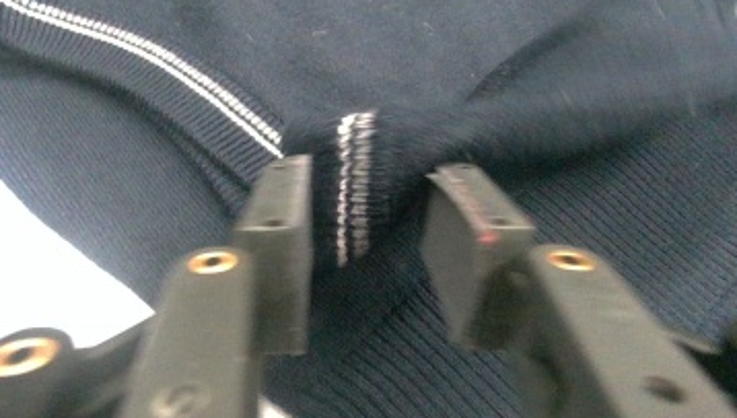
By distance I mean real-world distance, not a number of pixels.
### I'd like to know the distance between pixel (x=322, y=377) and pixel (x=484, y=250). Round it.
~5 centimeters

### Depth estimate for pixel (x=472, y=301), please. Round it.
The depth is 8 centimeters.

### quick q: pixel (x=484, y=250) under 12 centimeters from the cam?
Yes.

